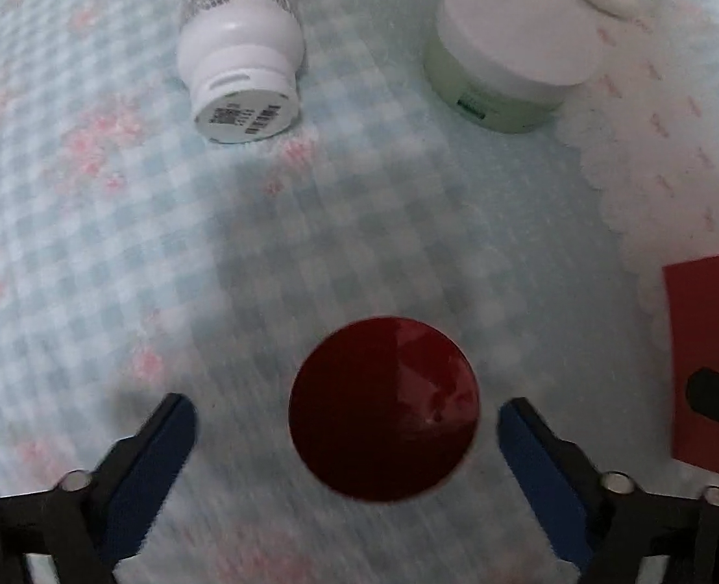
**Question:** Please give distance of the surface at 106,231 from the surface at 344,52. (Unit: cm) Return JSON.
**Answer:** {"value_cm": 11.7}

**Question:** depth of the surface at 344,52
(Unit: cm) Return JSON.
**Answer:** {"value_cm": 14.2}

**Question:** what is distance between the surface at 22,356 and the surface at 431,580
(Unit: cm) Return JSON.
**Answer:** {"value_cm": 18.8}

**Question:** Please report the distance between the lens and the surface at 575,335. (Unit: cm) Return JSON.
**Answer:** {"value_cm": 13.6}

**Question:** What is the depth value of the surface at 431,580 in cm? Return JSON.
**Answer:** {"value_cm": 12.4}

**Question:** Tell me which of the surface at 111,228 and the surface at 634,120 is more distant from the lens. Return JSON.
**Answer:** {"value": "surface at 634,120"}

